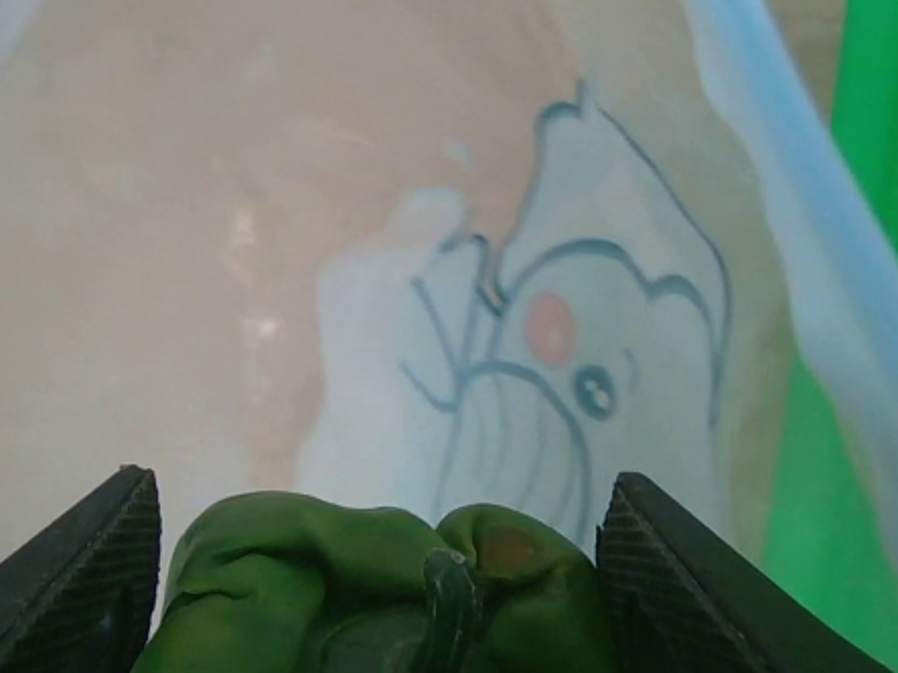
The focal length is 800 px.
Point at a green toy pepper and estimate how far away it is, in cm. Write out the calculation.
Position in the image: (321, 617)
Opposite edges: (165, 615), (605, 615)
Size in pixels = 605 - 165 = 440 px
Real size ≈ 4.8 cm
Depth = focal length × real size / size in pixels = 800 × 4.8 / 440 = 8.7 cm
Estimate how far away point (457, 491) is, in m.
0.34
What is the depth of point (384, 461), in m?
0.36
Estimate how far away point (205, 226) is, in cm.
44.1
